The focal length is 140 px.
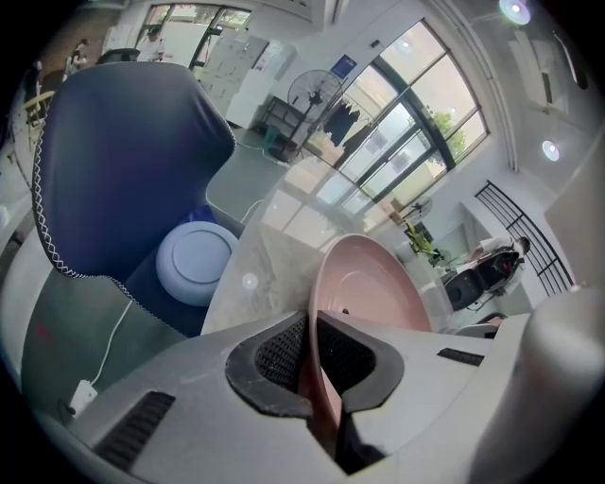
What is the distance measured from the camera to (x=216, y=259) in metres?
0.32

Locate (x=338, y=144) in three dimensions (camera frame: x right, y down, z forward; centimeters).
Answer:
(61.3, -187.0, 243.5)

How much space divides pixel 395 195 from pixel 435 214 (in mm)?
1328

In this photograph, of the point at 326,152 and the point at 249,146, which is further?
the point at 326,152

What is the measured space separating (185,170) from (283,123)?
9.290ft

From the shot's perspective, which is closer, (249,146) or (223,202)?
(223,202)

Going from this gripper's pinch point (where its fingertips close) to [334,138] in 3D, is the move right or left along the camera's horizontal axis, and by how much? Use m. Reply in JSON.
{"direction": "right", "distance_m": 0.503}

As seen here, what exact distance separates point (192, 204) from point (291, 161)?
222.8 centimetres

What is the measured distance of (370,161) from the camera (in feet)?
10.10

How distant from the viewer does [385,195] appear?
3.66m

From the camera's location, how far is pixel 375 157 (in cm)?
299.4

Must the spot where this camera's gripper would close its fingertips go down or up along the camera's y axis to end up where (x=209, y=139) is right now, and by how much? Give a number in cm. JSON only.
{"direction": "up", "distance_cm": 29.9}

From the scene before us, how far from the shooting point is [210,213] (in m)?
0.41

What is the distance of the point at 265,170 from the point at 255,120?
138.3cm

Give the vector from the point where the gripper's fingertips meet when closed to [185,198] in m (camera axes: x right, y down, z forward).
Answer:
(-0.332, -0.167, 0.197)

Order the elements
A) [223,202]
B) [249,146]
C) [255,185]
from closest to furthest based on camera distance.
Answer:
[223,202]
[255,185]
[249,146]

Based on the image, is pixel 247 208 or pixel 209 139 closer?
pixel 209 139

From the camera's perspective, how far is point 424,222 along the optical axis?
3.50 meters

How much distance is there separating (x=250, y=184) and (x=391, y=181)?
12.081 ft

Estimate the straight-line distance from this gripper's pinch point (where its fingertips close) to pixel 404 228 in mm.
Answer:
4293

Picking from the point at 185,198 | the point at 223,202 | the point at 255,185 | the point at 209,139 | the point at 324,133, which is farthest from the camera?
the point at 324,133

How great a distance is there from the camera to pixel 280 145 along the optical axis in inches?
92.84

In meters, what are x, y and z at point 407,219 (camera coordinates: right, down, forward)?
(2.838, -0.587, 3.539)

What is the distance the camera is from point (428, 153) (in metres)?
2.67

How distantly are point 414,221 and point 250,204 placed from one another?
429.5 cm

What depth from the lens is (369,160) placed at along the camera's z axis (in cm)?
306.4

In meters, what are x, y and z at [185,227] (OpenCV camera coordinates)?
(-0.326, -0.036, 0.316)
